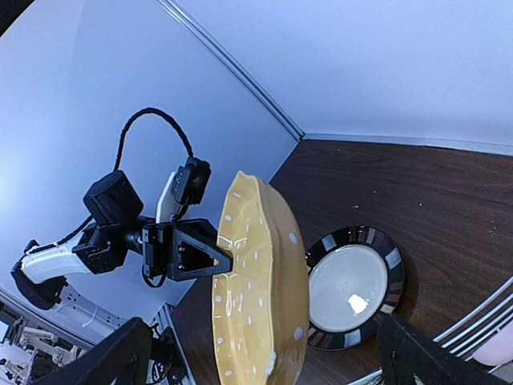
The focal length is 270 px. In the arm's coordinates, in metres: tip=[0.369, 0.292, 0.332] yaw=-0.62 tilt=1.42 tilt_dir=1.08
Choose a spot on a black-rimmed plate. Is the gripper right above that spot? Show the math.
Black-rimmed plate: at (355, 262)
Where the gripper would land: below the picture
Offset right in the picture ≈ -0.043 m
Offset up in the picture ≈ 0.241 m
Picture right, in the arm's axes = (cos(yaw), sin(yaw)) = (cos(-0.62), sin(-0.62)) = (0.814, -0.581)
Picture up, in the arm's axes = (-sin(yaw), cos(yaw)) = (0.581, 0.814)
Move = offset right · picture right + offset up · picture up = -0.043 · (0.814, -0.581) + 0.241 · (0.581, 0.814) = (0.105, 0.221) m
New position = tip + move = (0.369, 0.292) + (0.105, 0.221) = (0.474, 0.513) m
Distance to move = √(0.105² + 0.221²) = 0.245 m
Lined up (within 0.02 m)? 0.245 ≥ 0.02, so no
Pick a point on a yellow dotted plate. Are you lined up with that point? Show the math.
Yellow dotted plate: at (260, 214)
Where the gripper would land: below the picture
Offset right in the picture ≈ 0.005 m
Offset up in the picture ≈ 0.062 m
Picture right, in the arm's axes = (cos(yaw), sin(yaw)) = (cos(-0.62), sin(-0.62)) = (0.814, -0.581)
Picture up, in the arm's axes = (-sin(yaw), cos(yaw)) = (0.581, 0.814)
Move = offset right · picture right + offset up · picture up = 0.005 · (0.814, -0.581) + 0.062 · (0.581, 0.814) = (0.040, 0.048) m
New position = tip + move = (0.369, 0.292) + (0.040, 0.048) = (0.409, 0.340) m
Distance to move = √(0.040² + 0.048²) = 0.062 m
Lined up (within 0.02 m)? 0.062 ≥ 0.02, so no
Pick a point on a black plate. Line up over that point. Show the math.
Black plate: at (369, 237)
Where the gripper would land: below the picture
Offset right in the picture ≈ -0.001 m
Offset up in the picture ≈ 0.266 m
Picture right, in the arm's axes = (cos(yaw), sin(yaw)) = (cos(-0.62), sin(-0.62)) = (0.814, -0.581)
Picture up, in the arm's axes = (-sin(yaw), cos(yaw)) = (0.581, 0.814)
Move = offset right · picture right + offset up · picture up = -0.001 · (0.814, -0.581) + 0.266 · (0.581, 0.814) = (0.154, 0.217) m
New position = tip + move = (0.369, 0.292) + (0.154, 0.217) = (0.523, 0.509) m
Distance to move = √(0.154² + 0.217²) = 0.266 m
Lined up to begin with (within 0.02 m)? 0.266 ≥ 0.02, so no
